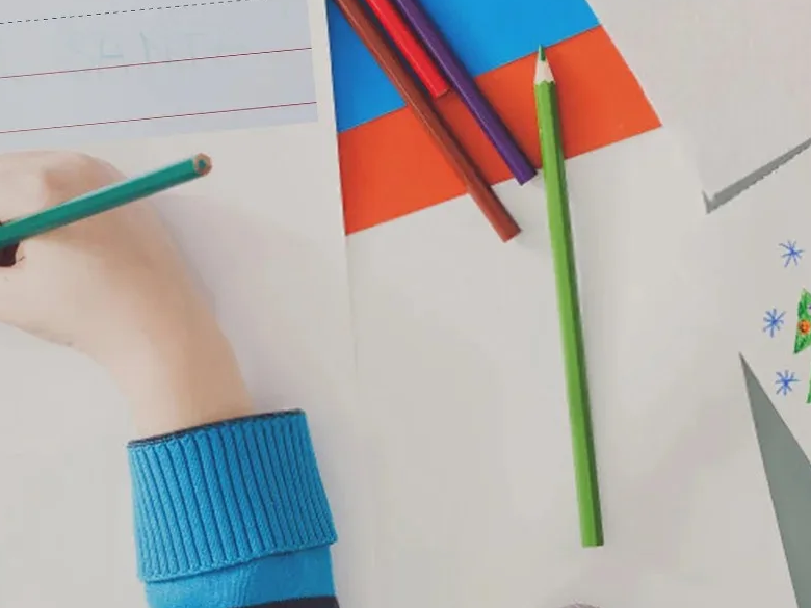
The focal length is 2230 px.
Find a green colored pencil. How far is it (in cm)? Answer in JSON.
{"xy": [568, 307], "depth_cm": 76.7}
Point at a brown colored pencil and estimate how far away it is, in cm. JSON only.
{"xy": [381, 49], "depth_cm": 77.7}
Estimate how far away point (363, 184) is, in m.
0.782
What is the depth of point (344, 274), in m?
0.780
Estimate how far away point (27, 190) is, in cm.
76.5
